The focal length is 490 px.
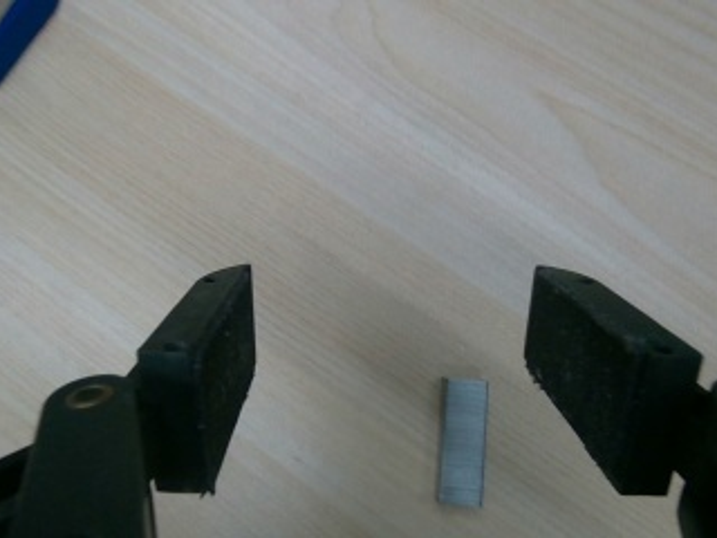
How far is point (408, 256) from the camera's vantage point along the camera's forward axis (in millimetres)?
162

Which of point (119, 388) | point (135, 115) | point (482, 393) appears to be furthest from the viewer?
point (135, 115)

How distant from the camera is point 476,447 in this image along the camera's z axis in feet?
0.48

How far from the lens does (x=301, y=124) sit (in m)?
0.17

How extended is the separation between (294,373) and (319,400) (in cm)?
1.2

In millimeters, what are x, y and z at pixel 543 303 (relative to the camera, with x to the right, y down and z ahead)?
(36, 7, 96)

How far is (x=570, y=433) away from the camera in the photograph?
15.4 cm

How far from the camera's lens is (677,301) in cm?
16.0

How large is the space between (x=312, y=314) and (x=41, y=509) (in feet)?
0.37

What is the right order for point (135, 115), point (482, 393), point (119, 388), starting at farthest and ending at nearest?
1. point (135, 115)
2. point (482, 393)
3. point (119, 388)

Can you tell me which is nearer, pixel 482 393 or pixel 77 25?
pixel 482 393

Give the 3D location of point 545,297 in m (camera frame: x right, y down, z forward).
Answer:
(0.036, 0.005, 0.096)

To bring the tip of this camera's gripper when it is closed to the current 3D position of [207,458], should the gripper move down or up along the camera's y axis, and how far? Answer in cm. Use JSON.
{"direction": "down", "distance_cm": 2.1}

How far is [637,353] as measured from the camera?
0.07 metres

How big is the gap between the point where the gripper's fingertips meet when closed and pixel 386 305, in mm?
47

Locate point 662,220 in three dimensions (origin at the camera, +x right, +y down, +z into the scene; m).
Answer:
(0.101, -0.016, 0.164)

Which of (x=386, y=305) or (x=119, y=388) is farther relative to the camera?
(x=386, y=305)

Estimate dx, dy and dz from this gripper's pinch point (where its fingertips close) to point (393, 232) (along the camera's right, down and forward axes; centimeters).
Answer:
(0.5, -1.9, 5.1)

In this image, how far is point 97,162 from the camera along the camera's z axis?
0.17m

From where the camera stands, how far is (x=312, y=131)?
0.17 meters

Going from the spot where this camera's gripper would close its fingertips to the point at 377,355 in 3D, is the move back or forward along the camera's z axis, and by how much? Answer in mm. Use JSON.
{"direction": "forward", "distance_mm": 45}

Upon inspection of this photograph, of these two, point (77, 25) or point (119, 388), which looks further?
point (77, 25)

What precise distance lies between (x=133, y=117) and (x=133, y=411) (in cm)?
13.7

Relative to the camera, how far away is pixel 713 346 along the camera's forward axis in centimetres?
15.8

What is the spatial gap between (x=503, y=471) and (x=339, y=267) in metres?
0.08

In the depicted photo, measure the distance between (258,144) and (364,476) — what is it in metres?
0.12

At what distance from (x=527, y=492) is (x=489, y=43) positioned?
0.15 metres
